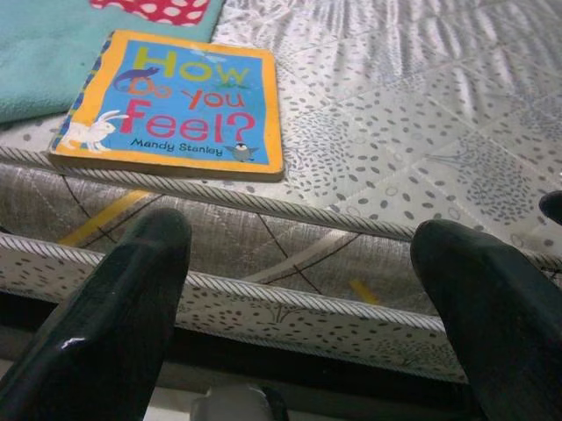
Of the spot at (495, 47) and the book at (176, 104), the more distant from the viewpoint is the spot at (495, 47).
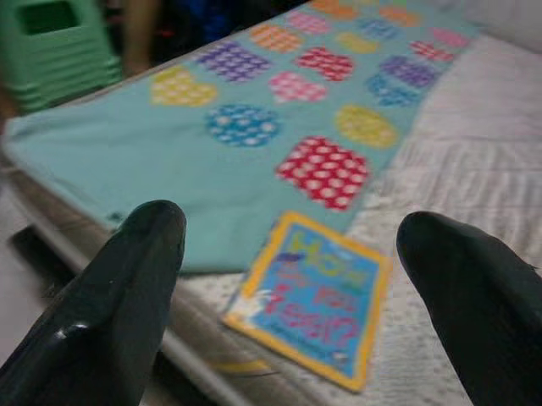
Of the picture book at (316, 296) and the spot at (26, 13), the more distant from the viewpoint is the spot at (26, 13).
